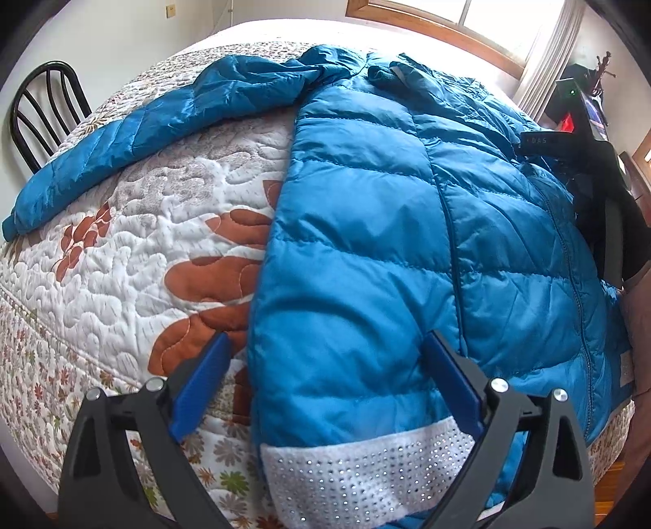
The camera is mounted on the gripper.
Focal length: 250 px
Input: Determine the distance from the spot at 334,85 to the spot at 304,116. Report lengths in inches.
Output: 2.7 inches
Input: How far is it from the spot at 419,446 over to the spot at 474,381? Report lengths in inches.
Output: 1.4 inches
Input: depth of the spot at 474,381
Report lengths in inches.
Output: 2.7 inches
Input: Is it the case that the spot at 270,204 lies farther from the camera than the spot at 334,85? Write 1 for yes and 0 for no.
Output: 0
